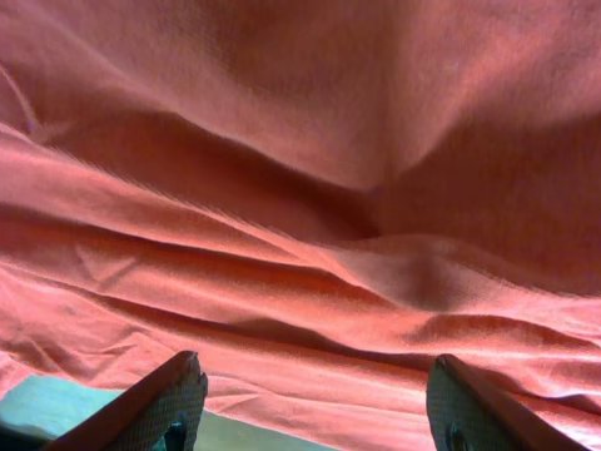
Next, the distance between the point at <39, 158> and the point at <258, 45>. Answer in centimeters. 9.8 cm
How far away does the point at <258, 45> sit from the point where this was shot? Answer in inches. 3.8 in
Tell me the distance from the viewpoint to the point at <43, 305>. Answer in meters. 0.208 m
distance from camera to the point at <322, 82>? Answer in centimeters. 9.7 cm
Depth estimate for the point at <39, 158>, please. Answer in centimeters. 14.7 cm
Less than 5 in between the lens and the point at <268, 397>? No
